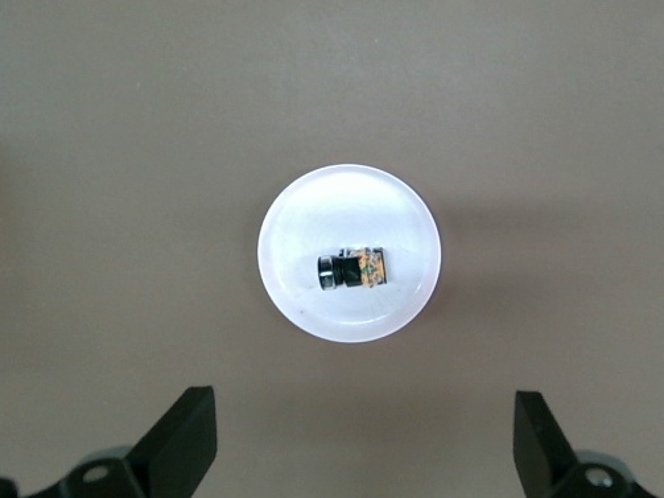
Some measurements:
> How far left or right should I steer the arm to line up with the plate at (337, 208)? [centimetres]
5.3 cm to the left to line up with the plate at (337, 208).
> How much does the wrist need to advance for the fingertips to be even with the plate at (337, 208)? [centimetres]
36.8 cm in the pointing direction.
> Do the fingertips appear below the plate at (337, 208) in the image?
Yes.
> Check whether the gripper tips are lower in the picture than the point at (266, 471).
No.
